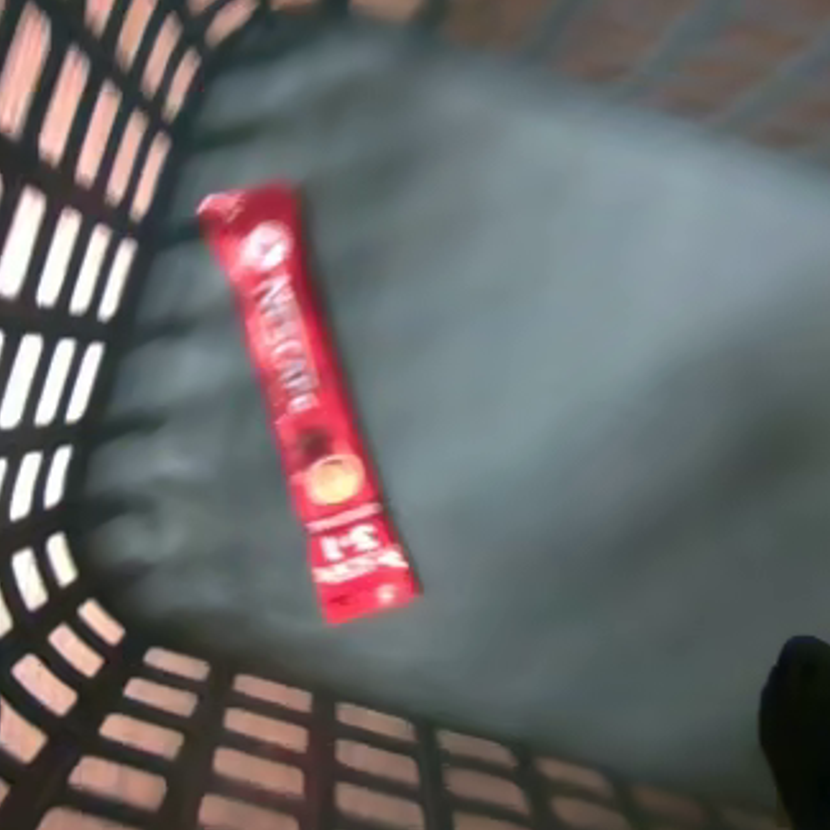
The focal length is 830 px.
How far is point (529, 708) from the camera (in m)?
0.30
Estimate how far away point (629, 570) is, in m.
0.31
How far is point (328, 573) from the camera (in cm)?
29.3
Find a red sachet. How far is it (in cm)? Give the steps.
Pixel: (312, 402)
Opposite edges: (244, 190), (370, 611)
Size in the image = √((370 − 244)² + (611 − 190)²) = 439 px
Actual size ≈ 15.4 cm
Depth = focal length × actual size / size in the image = 830 × 15.4 / 439 = 29.1 cm
